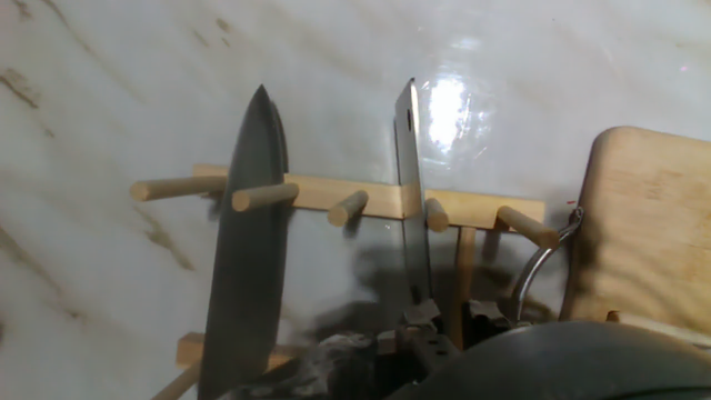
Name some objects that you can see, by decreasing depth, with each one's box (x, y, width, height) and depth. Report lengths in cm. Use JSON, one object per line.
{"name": "wooden peg rack", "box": [130, 163, 428, 85], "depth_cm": 30.1}
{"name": "large kitchen knife", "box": [198, 86, 91, 314], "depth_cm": 29.1}
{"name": "wooden cutting board", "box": [563, 127, 148, 207], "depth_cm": 28.7}

